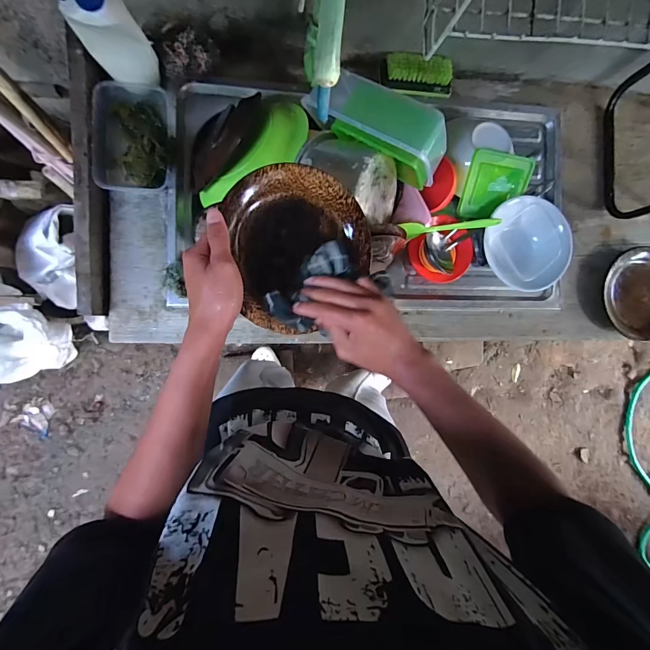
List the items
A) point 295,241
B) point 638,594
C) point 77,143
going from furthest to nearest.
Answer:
1. point 77,143
2. point 295,241
3. point 638,594

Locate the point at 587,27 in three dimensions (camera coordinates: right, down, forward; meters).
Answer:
(0.326, -0.370, 0.456)

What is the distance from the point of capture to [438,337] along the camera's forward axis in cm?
71.4

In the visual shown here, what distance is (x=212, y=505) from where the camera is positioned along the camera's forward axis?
0.283 m

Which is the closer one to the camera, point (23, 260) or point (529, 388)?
point (23, 260)

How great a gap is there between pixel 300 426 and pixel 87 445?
1427 millimetres

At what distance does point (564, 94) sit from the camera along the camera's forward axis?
2.479 ft

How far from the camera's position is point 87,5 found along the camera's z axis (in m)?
0.454

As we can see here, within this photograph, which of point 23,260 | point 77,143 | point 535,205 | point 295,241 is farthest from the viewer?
point 23,260

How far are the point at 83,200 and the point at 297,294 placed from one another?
1.354 feet

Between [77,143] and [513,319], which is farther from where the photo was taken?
[513,319]

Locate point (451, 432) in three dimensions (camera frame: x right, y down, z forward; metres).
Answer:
(0.140, 0.118, 0.405)

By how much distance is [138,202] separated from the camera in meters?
0.634

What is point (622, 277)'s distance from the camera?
73.6 cm

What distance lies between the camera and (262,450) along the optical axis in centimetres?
35.2

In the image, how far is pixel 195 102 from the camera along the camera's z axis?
2.141 ft

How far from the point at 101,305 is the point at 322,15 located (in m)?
0.531

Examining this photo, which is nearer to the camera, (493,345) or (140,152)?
(140,152)

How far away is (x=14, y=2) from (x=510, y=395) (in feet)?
6.329

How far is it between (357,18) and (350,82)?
0.138m

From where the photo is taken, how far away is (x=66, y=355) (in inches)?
54.04

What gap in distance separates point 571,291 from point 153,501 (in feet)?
2.620

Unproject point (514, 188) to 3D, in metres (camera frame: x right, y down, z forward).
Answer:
(0.354, -0.256, 0.686)
